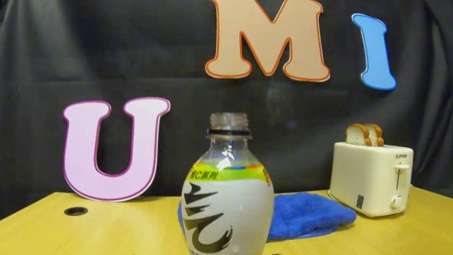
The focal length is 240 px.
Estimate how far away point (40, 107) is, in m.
0.53
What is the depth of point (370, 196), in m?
0.38
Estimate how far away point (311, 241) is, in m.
0.32
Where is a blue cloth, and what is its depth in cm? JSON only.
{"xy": [312, 216], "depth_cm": 36.1}
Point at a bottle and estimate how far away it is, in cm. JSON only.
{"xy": [228, 189], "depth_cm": 12.1}
